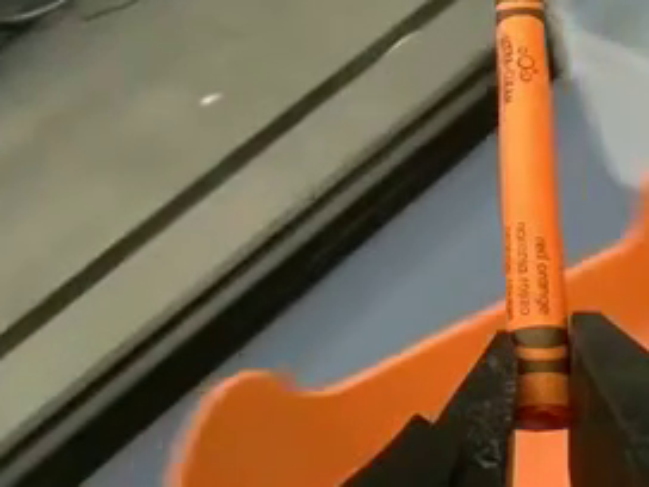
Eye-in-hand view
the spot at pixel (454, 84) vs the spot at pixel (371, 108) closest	spot at pixel (454, 84)
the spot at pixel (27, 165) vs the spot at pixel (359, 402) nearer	spot at pixel (359, 402)
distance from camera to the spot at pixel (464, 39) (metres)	1.76
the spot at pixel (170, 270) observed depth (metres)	1.62
